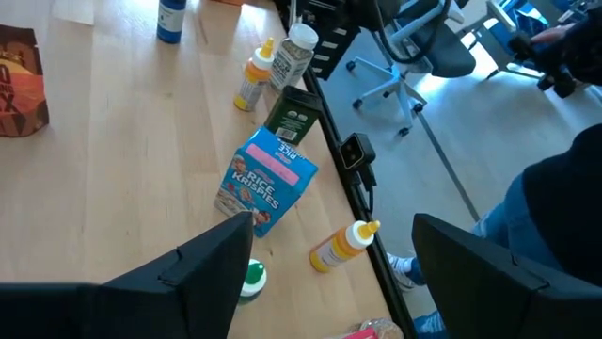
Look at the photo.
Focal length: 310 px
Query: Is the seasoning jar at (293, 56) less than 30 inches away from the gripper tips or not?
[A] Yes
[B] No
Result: [A] Yes
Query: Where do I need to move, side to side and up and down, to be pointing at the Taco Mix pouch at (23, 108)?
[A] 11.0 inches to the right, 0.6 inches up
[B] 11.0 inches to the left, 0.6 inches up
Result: [B] 11.0 inches to the left, 0.6 inches up
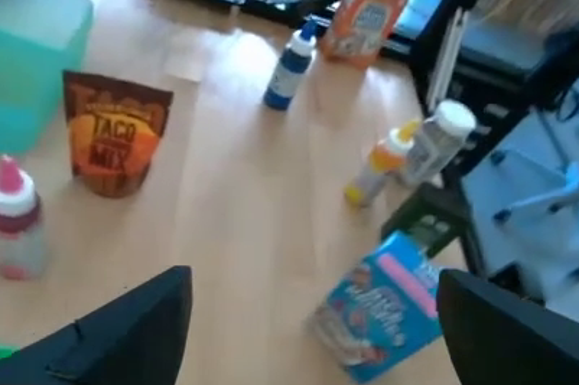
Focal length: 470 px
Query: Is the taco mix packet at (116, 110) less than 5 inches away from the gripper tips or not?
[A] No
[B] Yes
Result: [A] No
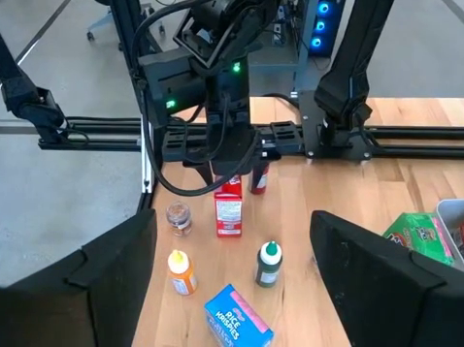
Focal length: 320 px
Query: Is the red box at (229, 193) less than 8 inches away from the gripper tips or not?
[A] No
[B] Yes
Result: [A] No
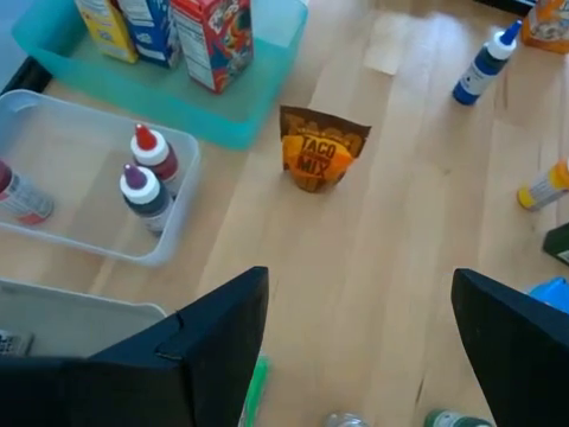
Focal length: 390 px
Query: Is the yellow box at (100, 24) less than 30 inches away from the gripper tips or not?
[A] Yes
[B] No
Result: [A] Yes
